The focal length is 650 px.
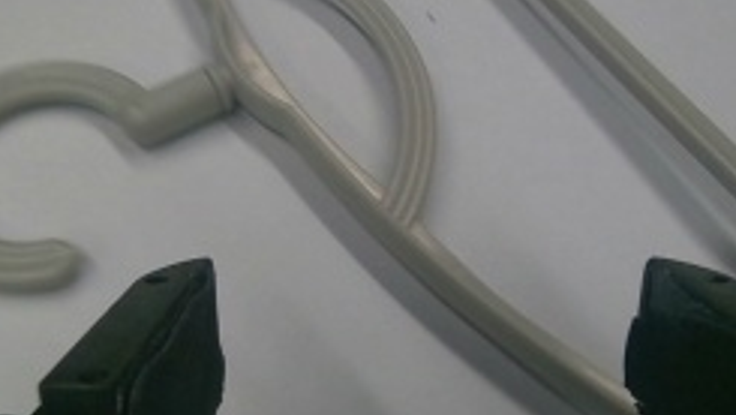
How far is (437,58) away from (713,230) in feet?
0.294

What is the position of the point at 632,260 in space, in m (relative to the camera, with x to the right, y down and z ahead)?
(0.068, 0.014, 0.167)

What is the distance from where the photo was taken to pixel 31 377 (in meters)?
0.135

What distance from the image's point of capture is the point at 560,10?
0.206 metres

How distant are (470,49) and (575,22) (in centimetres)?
3.5

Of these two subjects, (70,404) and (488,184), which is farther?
(488,184)

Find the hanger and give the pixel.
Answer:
[485,305]

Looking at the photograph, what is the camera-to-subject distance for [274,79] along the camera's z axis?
0.574ft

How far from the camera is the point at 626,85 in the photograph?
19.6 centimetres

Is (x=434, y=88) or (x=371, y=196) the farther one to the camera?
(x=434, y=88)

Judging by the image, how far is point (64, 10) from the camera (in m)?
0.185

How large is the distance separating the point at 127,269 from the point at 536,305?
97 mm

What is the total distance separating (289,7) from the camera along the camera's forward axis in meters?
0.195

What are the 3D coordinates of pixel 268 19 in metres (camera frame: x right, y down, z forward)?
(-0.028, -0.054, 0.192)

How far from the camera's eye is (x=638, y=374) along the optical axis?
0.096m

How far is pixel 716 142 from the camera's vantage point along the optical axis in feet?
0.602

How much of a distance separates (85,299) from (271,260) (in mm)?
43

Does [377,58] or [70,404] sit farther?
[377,58]
